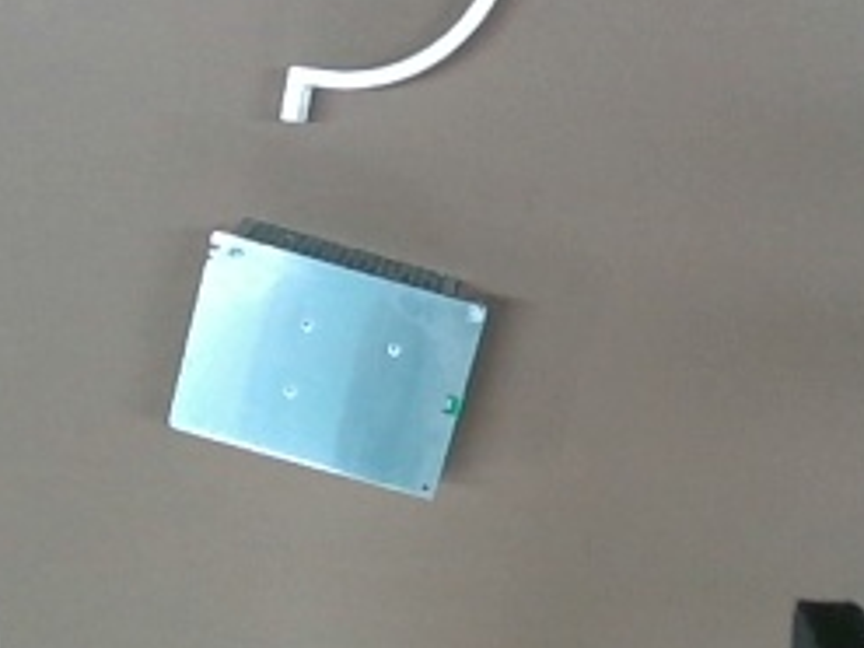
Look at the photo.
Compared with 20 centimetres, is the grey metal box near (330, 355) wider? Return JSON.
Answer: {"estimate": false}
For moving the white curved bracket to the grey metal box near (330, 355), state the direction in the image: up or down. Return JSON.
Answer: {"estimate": "down"}
